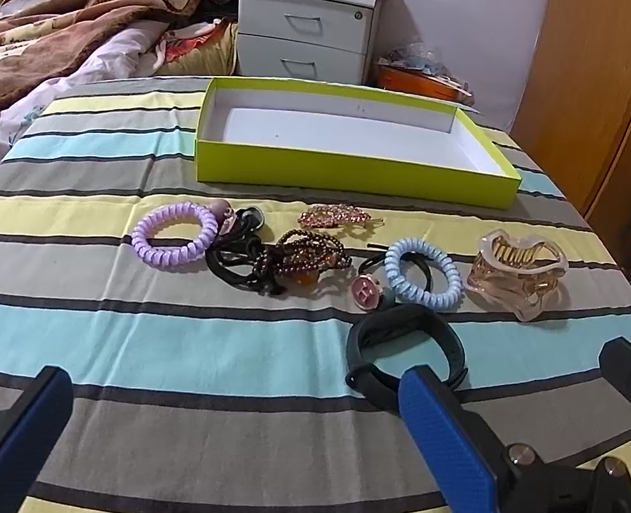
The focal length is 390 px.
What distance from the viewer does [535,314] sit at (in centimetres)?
23.5

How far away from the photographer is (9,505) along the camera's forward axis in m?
0.052

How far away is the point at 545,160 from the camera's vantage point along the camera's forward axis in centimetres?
102.4

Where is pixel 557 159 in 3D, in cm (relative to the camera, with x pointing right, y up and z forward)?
(69.9, 26.2, 93.5)

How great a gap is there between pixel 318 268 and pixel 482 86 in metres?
1.507

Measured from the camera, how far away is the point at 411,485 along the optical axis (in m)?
0.149

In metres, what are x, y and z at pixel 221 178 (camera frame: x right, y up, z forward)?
(-0.068, 0.057, 0.279)

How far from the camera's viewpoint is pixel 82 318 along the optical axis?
17.6 cm

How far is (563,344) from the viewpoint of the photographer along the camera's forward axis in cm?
22.8

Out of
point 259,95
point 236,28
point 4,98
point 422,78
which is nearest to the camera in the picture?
point 259,95

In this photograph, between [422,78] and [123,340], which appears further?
[422,78]

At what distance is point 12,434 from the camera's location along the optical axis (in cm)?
6.2

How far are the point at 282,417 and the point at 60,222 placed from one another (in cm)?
19.3

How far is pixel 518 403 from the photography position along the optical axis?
0.624ft

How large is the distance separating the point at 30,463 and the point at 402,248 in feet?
0.733

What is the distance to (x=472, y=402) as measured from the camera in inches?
7.35

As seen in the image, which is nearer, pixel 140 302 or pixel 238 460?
pixel 238 460

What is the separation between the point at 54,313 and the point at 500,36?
162.5 cm

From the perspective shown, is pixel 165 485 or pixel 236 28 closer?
pixel 165 485

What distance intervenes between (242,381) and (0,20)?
5.309ft

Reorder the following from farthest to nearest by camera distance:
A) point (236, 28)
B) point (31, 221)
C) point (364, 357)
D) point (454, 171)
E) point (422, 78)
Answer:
point (422, 78) > point (236, 28) > point (454, 171) > point (31, 221) > point (364, 357)

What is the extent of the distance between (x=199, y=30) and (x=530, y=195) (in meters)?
1.028

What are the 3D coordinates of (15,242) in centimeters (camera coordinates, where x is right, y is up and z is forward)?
(-19.4, 1.0, 20.2)
